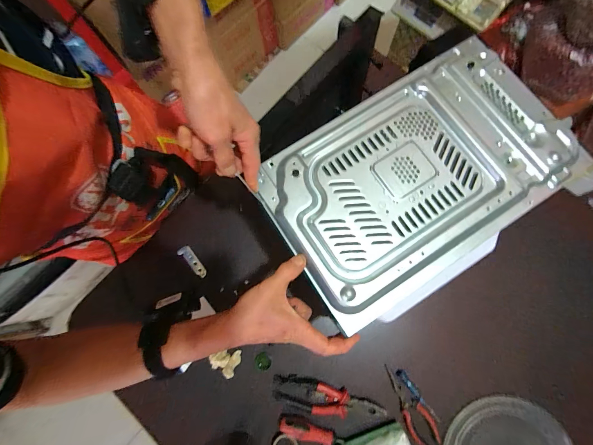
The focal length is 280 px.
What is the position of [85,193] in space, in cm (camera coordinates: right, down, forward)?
(-24.1, -3.3, 32.1)

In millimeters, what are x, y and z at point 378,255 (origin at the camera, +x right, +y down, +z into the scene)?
(105, 42, 364)

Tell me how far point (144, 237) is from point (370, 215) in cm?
45.1

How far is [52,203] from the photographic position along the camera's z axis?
28.1 centimetres

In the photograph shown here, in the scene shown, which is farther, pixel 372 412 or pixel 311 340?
pixel 372 412

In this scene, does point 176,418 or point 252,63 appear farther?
point 252,63

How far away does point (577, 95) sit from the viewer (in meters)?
0.917

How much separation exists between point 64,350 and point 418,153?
52.0 centimetres

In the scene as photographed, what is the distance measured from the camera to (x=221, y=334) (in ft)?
1.077

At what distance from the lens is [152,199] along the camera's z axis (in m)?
0.477

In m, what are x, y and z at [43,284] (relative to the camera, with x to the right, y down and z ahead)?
(-0.962, 0.237, 1.070)

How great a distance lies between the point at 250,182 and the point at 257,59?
139.3 centimetres

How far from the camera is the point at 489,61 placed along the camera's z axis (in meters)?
0.425

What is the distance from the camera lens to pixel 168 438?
55.2 centimetres

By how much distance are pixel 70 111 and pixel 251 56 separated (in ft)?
4.608

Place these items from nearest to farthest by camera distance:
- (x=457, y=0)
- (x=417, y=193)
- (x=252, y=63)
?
(x=417, y=193) < (x=457, y=0) < (x=252, y=63)

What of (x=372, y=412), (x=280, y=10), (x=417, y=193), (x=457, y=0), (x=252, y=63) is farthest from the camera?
(x=252, y=63)

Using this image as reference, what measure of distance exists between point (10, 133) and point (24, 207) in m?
0.065

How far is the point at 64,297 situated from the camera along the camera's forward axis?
3.917 ft

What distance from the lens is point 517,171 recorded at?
0.390 metres

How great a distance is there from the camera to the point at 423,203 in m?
0.377

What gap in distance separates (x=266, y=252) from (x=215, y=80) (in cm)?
38.6

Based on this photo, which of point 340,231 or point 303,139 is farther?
point 303,139
